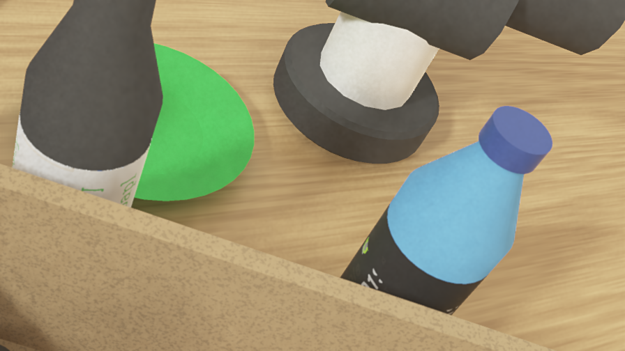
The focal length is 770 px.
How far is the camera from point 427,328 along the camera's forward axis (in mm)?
345

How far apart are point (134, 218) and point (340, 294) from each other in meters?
0.095

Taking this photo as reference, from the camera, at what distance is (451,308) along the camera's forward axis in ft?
1.305

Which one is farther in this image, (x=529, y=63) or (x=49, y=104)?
(x=529, y=63)

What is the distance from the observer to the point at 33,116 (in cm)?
32.9

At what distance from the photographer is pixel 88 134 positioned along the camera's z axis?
325mm

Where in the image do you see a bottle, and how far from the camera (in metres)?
(453,216), 0.357 metres

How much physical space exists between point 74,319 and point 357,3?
0.888 feet

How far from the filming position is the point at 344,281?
0.345 m

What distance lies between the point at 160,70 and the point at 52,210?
257mm

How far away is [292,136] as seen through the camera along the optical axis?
22.89 inches

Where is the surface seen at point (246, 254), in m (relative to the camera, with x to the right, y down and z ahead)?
(-0.029, 0.034, 0.335)

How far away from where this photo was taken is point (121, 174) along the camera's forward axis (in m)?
0.353

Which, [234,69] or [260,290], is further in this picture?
[234,69]

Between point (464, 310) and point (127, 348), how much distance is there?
24.1 centimetres

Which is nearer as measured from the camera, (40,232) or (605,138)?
(40,232)

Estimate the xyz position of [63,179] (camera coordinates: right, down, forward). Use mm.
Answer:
(-111, 2, 344)

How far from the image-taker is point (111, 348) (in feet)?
1.271
